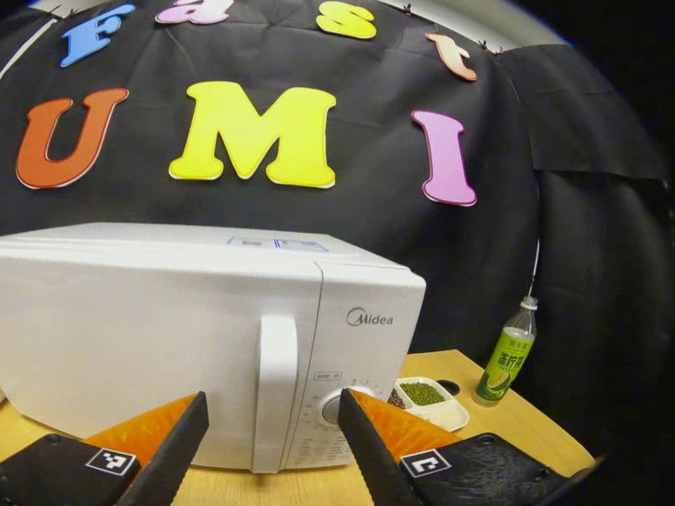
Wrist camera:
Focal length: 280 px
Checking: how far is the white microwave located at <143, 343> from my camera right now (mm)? Along the camera's viewing axis, the white microwave located at <143, 343> is 134 millimeters out.
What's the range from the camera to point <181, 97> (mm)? In this image, the depth of point <181, 97> is roughly 457 millimeters.
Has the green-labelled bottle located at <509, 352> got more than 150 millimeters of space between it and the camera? yes
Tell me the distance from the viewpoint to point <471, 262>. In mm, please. Relative to the camera, point <471, 262> sits at a depth of 703 millimeters.
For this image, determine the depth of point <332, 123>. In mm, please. Point <332, 123> has a depth from the camera of 569 millimeters.
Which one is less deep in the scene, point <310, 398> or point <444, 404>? Of point <310, 398> and point <444, 404>, the camera is closer to point <310, 398>.
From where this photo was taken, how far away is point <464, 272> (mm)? Relative to the camera, point <464, 272> sits at a depth of 698 millimeters.
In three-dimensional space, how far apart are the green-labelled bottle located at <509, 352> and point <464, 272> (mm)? The distance of the green-labelled bottle located at <509, 352> from point <464, 272> is about 376 millimeters.
